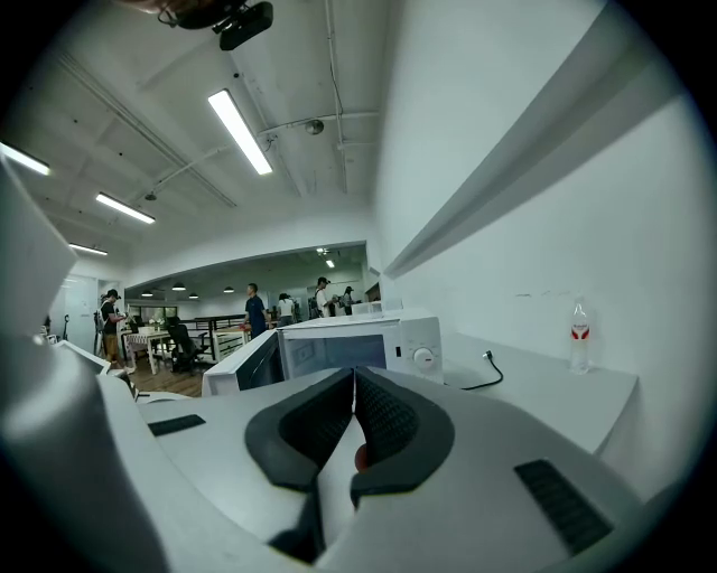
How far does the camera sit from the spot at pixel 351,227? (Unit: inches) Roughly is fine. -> 116in.
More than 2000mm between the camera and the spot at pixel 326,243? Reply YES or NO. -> YES.
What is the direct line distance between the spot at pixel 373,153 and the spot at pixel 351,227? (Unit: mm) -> 1272mm.
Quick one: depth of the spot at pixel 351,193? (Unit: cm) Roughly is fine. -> 297cm.
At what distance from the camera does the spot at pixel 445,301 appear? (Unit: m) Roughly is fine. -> 1.19m.
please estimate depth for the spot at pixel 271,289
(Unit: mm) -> 4502mm.
